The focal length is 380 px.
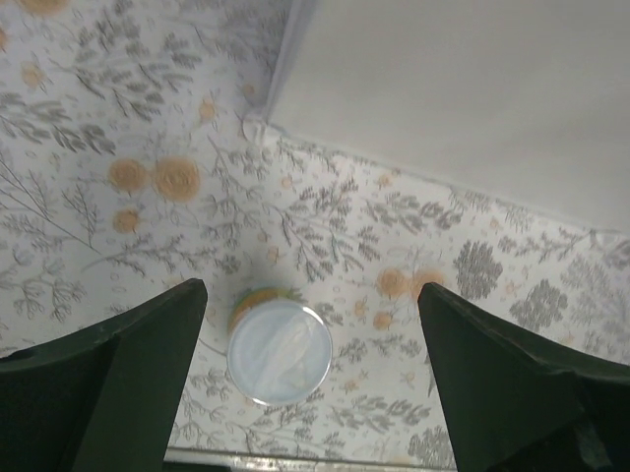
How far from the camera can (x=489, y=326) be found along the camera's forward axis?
0.321ft

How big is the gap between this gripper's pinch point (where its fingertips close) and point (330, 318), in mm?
225

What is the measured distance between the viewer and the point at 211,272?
34.1 cm

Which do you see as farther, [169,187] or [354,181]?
[354,181]

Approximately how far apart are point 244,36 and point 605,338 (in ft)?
1.678

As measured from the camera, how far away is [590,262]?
435 millimetres

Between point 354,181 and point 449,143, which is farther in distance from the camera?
point 354,181

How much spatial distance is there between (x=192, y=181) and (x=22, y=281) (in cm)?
15.8

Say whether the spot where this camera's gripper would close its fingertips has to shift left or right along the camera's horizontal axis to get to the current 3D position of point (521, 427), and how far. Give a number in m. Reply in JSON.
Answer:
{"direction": "right", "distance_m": 0.045}

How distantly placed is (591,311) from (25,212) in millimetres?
577

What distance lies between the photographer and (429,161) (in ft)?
1.069

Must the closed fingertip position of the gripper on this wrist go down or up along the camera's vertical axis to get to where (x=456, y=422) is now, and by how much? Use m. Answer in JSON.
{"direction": "down", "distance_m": 0.034}

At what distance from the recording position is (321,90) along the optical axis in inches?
9.28

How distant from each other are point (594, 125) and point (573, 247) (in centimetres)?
27.8

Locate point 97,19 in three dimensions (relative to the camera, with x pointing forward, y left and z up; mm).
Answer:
(315, 183, 185)

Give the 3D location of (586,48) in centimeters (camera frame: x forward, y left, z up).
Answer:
(14.4, -10.3, 7.4)

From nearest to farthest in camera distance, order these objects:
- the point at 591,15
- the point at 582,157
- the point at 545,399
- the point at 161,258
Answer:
the point at 545,399 → the point at 591,15 → the point at 582,157 → the point at 161,258

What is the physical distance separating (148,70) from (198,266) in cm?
17.4

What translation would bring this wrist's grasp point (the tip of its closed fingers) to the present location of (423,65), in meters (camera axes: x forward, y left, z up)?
(0.032, -0.055, 0.103)

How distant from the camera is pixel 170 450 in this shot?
0.336 metres

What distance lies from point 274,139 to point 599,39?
0.825 ft

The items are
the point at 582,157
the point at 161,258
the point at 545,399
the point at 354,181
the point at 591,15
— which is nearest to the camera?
the point at 545,399

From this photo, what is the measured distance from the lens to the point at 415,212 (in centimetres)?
38.4

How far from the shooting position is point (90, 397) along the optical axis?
0.248ft

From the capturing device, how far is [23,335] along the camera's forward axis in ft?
1.009

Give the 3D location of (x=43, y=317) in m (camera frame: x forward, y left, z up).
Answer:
(0.311, 0.224, -0.062)
